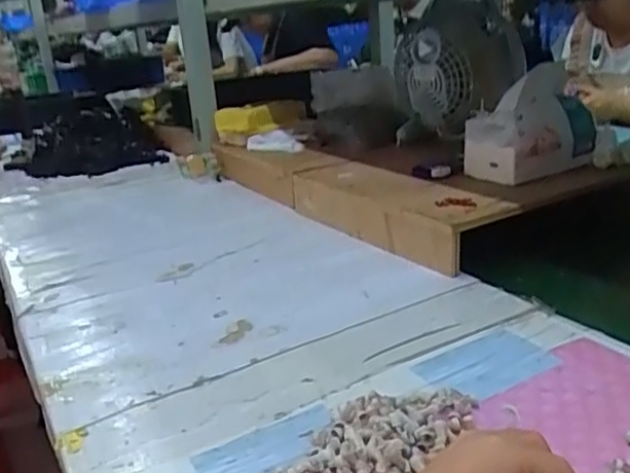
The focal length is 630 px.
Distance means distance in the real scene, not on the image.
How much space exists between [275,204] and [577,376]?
0.668 m

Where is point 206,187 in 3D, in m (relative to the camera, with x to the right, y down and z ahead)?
(-0.214, -0.096, 1.237)

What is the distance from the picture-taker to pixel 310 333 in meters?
0.610

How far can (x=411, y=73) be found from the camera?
113.0cm

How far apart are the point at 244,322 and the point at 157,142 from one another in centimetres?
111.4

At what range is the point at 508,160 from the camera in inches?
33.23

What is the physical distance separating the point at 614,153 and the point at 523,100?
0.514 ft

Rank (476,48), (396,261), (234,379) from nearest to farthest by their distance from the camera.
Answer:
(234,379), (396,261), (476,48)

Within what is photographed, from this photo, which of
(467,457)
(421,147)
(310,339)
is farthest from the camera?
(421,147)

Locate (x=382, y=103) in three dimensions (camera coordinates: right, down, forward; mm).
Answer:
(129, -253, 1198)

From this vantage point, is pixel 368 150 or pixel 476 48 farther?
pixel 368 150

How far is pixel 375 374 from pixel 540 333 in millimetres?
163

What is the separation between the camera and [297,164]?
108.8 cm

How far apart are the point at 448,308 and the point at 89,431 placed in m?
0.356

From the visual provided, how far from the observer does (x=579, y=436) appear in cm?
42.9

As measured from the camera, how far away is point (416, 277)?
0.735 meters

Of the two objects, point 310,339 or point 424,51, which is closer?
point 310,339

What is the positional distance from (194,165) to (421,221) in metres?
0.695

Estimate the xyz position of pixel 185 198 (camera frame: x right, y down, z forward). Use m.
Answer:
(-0.235, -0.068, 1.142)

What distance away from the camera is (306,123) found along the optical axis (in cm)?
138.1

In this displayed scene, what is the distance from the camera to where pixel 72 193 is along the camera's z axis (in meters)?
1.258

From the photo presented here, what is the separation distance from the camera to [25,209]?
1.198 meters

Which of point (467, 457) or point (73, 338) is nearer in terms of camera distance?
point (467, 457)
